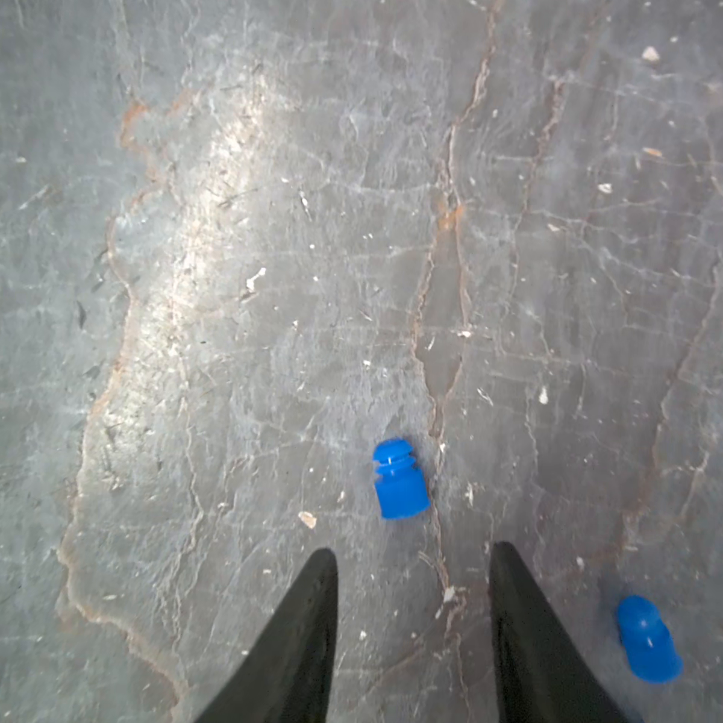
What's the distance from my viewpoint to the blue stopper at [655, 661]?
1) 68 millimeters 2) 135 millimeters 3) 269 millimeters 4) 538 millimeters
2) 135 millimeters
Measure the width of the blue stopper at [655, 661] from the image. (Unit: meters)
0.015 meters
